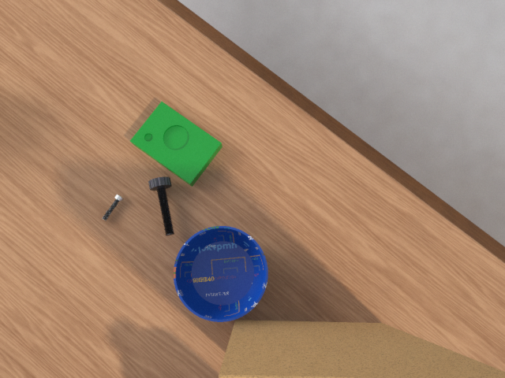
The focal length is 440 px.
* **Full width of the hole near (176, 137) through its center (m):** 0.03 meters
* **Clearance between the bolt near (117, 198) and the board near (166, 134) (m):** 0.05 meters
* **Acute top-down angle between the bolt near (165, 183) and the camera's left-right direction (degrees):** 77 deg
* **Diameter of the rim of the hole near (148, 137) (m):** 0.01 meters
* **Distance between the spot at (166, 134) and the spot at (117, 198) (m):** 0.09 meters
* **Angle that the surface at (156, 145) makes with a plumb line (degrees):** 90 deg
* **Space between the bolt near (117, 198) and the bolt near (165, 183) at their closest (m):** 0.03 meters
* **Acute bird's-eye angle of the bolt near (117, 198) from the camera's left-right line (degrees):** 57 deg
